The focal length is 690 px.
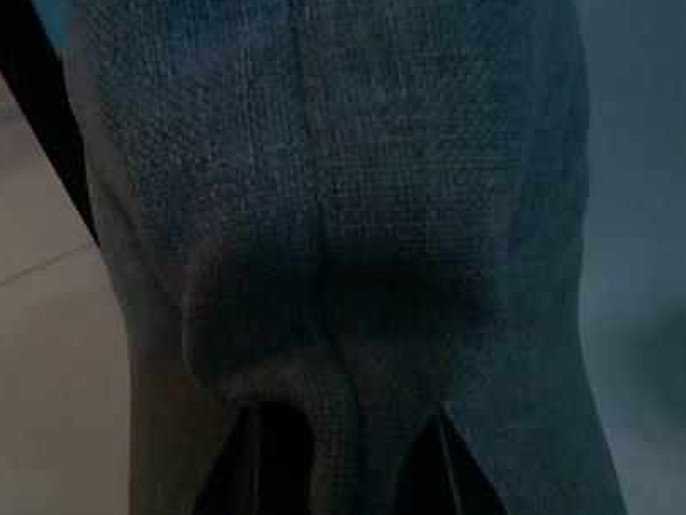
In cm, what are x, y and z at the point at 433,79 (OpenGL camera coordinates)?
(0.9, 1.8, -7.3)

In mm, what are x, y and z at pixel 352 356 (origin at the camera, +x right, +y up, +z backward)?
(1, -11, -75)

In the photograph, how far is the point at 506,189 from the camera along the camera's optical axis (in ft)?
0.239

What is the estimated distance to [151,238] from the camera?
0.253ft

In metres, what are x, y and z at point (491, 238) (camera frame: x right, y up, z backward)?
(0.015, 0.002, -0.072)

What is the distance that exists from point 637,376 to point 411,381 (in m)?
0.441

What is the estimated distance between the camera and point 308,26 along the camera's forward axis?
7.8cm

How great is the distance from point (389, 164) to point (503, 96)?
14 mm

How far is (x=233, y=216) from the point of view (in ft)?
0.235

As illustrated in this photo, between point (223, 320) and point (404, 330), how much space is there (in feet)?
0.064

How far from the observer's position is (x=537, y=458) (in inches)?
4.46

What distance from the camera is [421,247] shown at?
0.071 meters

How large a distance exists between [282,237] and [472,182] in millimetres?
20

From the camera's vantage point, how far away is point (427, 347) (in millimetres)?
74

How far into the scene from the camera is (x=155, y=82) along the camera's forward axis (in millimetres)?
76

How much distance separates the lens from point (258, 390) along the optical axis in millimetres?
74

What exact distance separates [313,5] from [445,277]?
0.033 meters
